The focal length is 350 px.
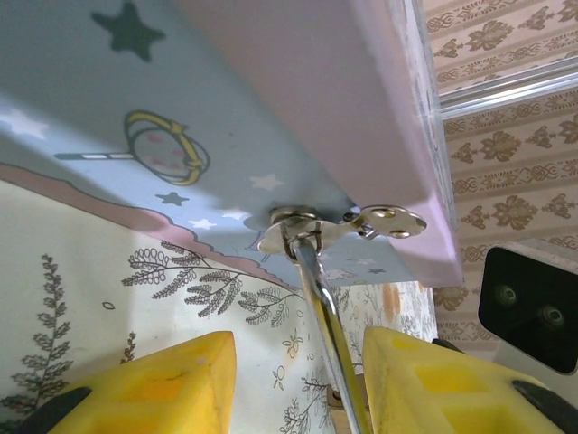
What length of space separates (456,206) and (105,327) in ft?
2.412

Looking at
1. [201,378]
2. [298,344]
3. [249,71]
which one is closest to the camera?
[249,71]

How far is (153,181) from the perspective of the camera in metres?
0.072

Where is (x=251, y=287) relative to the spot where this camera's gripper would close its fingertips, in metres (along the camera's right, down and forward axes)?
(-0.018, -0.007, 0.044)

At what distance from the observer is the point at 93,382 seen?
0.067 m

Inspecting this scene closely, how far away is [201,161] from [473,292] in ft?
2.300

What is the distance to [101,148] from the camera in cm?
6.2

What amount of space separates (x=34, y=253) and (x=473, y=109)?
83.9 cm

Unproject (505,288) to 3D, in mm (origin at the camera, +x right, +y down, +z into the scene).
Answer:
(89, 30, 145)

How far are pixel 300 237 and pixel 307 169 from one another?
2.5 cm

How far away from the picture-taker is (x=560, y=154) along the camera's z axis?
65.0 cm

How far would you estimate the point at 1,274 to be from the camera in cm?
6.6

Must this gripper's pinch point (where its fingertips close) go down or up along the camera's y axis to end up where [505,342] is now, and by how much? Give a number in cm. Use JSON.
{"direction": "down", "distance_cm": 1.9}

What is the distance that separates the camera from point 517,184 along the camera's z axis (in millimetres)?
670

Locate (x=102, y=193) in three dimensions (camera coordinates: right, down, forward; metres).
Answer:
(-0.041, -0.005, 0.076)

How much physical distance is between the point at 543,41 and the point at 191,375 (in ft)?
2.624

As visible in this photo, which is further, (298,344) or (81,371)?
(298,344)

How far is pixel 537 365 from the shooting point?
0.140 meters

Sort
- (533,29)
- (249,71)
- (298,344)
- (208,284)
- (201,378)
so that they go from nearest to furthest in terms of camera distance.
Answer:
(249,71)
(201,378)
(208,284)
(298,344)
(533,29)

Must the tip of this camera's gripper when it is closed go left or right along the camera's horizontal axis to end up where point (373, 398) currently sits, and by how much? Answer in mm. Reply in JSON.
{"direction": "right", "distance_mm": 18}

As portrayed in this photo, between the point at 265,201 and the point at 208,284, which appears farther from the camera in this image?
the point at 208,284

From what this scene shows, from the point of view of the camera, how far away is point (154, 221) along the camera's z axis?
0.293 ft

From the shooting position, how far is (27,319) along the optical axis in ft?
0.225

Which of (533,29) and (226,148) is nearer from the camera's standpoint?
(226,148)

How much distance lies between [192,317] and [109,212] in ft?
0.138

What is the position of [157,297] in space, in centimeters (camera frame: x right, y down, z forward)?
(-3.7, 2.2, 9.7)

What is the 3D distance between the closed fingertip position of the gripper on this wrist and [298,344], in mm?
76
